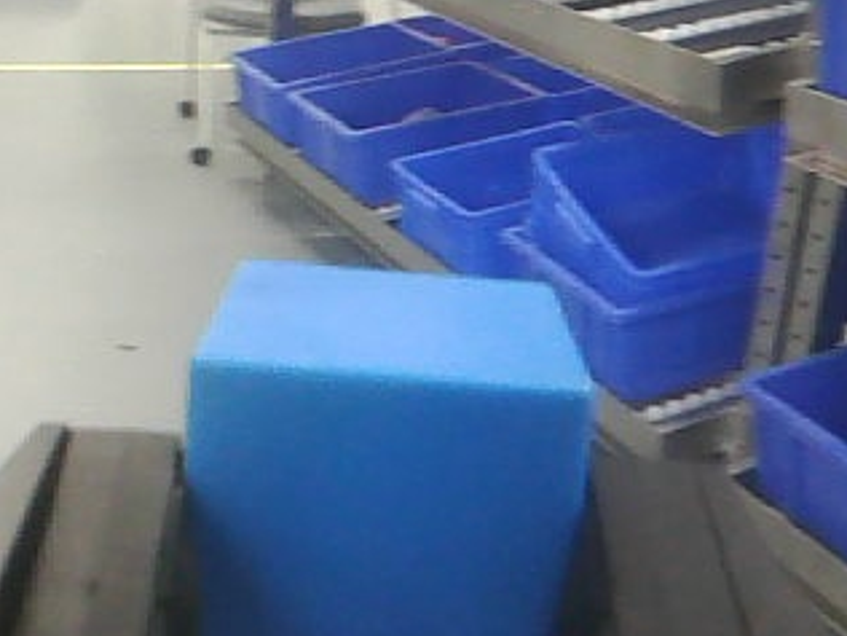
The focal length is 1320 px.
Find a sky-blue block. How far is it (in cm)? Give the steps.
Pixel: (381, 489)
Endpoints: (191, 488), (579, 520)
Apparent size = √((579 − 191)² + (520 − 488)²) = 389 px
Actual size ≈ 3.1 cm
Distance from the camera = focal length × actual size / apparent size = 1320 × 3.1 / 389 = 10.5 cm
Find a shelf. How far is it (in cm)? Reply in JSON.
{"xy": [649, 46], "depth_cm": 177.4}
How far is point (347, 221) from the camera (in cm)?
265.5
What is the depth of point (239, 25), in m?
3.415
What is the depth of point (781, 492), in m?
1.628
